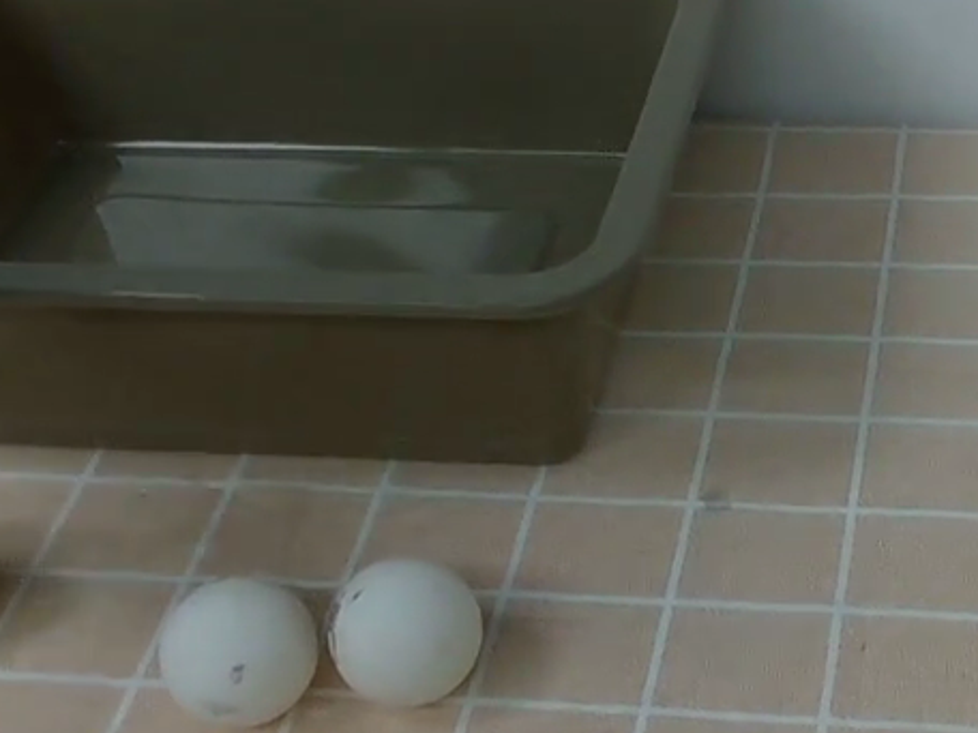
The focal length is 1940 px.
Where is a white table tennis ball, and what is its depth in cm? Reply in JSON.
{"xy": [404, 607], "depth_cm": 50.5}
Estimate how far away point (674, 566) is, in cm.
55.5
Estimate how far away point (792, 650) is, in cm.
52.6
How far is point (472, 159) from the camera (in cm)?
71.8
